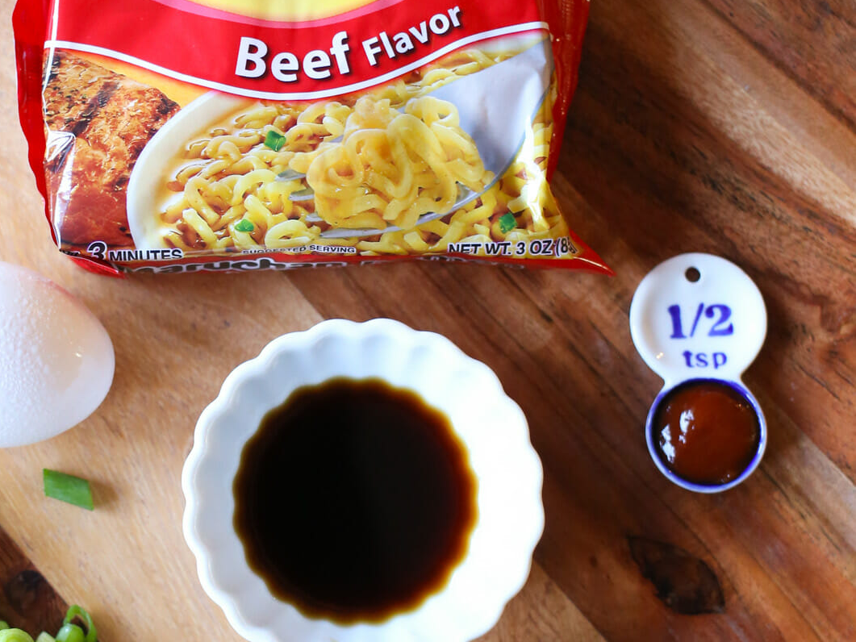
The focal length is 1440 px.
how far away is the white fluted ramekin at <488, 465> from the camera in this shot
13.0 inches
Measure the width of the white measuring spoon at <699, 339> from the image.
1.2 inches
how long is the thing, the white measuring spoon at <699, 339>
2.2 inches
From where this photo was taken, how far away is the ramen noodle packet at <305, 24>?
12.1 inches
